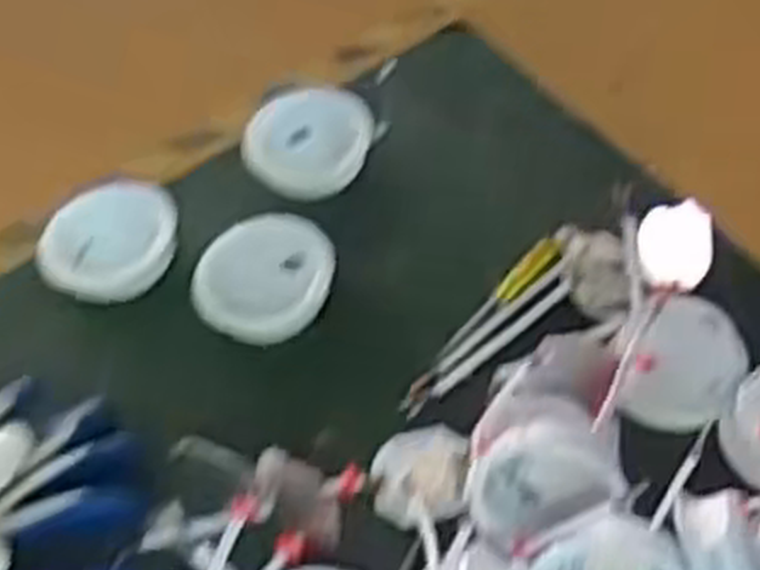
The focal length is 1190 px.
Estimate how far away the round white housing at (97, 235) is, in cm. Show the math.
Edge pixels: (37, 242), (177, 242)
True size ≈ 8.0 cm
Apparent size = 177 - 37 = 140 px
Depth = focal length * true size / apparent size = 1190 * 8.0 / 140 = 68.0 cm
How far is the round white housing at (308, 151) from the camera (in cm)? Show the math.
Edge pixels: (240, 142), (374, 141)
True size ≈ 8.0 cm
Apparent size = sqrt((374 - 240)^2 + (142 - 141)^2) = 134 px
Depth = focal length * true size / apparent size = 1190 * 8.0 / 134 = 71.0 cm
